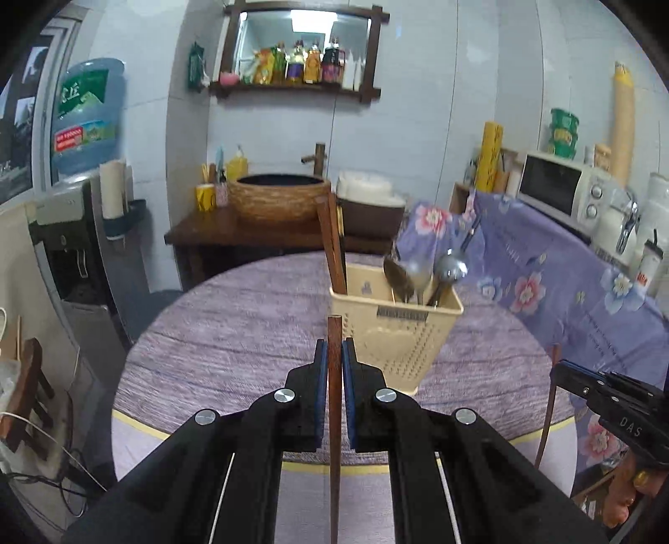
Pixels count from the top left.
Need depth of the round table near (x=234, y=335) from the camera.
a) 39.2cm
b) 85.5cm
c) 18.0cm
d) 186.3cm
a
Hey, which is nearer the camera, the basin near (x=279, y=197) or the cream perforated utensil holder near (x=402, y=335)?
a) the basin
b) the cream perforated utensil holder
b
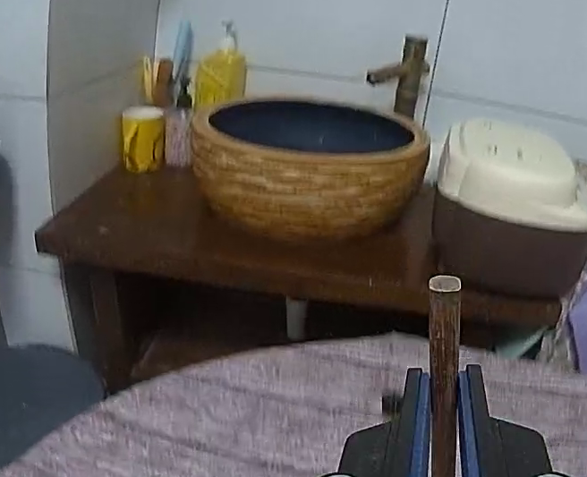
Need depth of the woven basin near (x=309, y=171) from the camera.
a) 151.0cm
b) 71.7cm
b
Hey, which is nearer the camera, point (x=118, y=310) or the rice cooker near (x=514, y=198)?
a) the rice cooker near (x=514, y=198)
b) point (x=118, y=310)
a
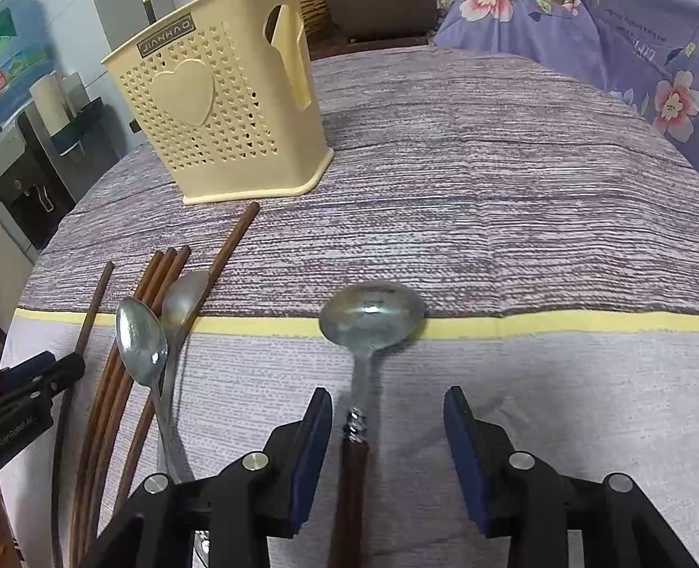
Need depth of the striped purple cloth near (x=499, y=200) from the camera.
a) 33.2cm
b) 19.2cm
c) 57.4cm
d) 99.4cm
b
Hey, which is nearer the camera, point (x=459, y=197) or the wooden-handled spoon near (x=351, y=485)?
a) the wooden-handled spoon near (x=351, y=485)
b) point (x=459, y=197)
a
